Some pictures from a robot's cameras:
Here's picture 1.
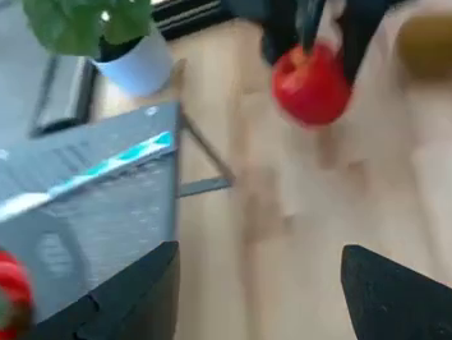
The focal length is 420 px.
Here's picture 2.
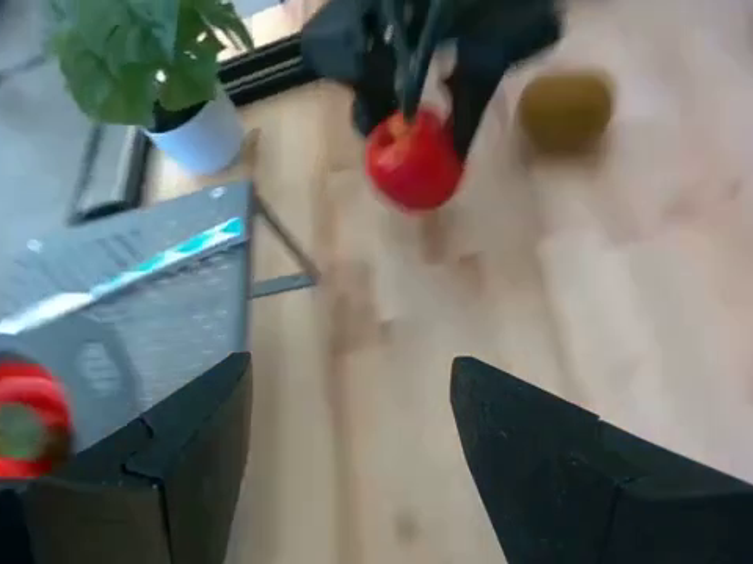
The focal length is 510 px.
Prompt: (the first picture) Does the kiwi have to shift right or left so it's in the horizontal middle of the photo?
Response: left

